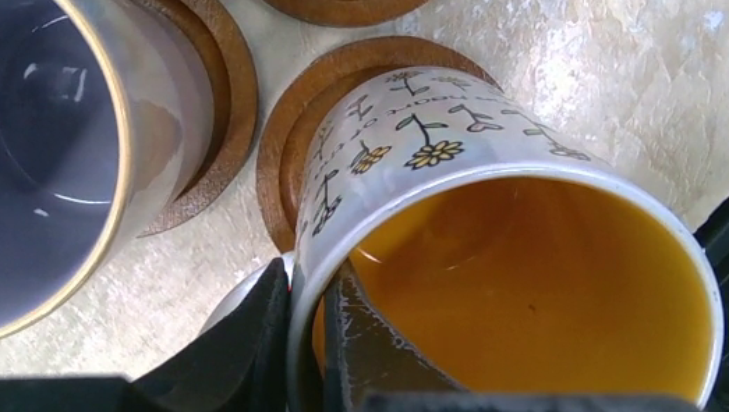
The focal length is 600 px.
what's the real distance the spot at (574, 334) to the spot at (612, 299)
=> 15 millimeters
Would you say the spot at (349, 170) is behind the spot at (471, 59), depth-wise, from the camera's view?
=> no
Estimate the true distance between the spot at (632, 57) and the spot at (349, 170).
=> 169 millimeters
